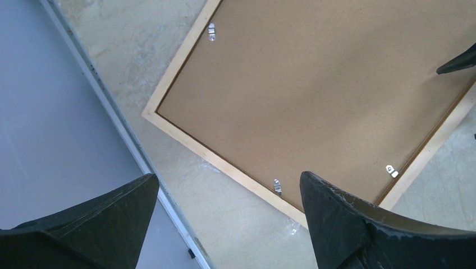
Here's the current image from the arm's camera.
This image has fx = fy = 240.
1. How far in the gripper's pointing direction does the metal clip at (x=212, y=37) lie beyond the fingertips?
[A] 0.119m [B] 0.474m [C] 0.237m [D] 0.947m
[C] 0.237m
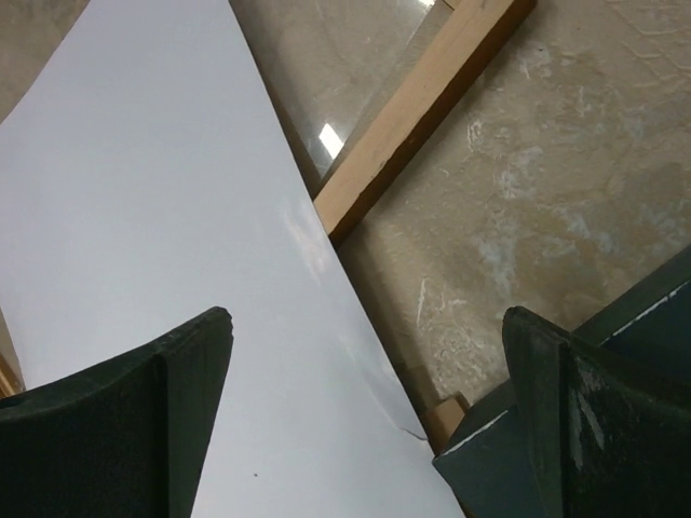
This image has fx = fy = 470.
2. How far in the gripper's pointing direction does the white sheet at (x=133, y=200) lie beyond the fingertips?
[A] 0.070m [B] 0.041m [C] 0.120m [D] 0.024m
[C] 0.120m
